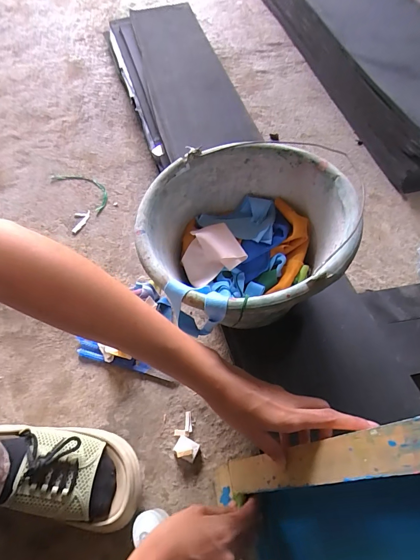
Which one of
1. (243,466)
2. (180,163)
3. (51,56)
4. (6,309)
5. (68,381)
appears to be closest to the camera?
(243,466)

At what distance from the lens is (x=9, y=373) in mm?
512

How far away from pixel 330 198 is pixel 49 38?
1159 mm

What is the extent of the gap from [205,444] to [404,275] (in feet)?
1.492

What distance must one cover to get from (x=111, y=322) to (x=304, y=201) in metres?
0.311

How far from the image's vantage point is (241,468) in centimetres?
37.2

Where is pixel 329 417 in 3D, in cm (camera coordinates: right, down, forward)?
(10.9, 12.6, 29.8)

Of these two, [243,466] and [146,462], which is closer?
[243,466]

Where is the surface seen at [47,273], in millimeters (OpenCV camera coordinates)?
(-114, -4, 229)

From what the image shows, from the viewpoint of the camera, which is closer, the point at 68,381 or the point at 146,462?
the point at 146,462

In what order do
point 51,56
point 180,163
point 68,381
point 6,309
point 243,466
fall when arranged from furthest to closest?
point 51,56, point 6,309, point 68,381, point 180,163, point 243,466

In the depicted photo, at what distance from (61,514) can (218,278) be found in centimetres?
33.0

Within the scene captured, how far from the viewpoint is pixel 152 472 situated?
0.435 m

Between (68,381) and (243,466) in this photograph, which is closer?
(243,466)

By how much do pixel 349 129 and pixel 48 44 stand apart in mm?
981

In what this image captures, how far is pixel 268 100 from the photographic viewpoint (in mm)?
876

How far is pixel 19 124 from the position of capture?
0.839 meters

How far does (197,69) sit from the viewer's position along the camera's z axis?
2.701 ft

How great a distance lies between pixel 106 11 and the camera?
3.808 ft

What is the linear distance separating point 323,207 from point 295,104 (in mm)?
593

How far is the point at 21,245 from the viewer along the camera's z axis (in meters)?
0.223

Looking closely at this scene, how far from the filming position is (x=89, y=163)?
75.3 cm

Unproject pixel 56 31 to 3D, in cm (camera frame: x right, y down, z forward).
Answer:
(-50.2, -81.5, 106.4)
